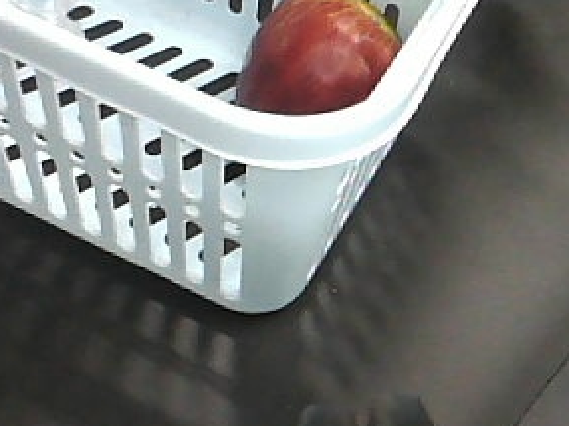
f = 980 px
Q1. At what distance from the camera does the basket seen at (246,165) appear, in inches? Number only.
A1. 12.5

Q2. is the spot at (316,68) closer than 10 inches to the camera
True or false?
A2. False

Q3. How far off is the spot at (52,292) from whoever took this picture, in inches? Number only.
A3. 16.8

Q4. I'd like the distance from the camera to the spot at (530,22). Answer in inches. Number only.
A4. 22.4

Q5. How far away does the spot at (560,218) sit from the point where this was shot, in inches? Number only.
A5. 19.0

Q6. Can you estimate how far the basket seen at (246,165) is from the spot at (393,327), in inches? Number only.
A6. 5.9

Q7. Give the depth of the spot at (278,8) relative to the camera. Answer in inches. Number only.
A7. 16.5

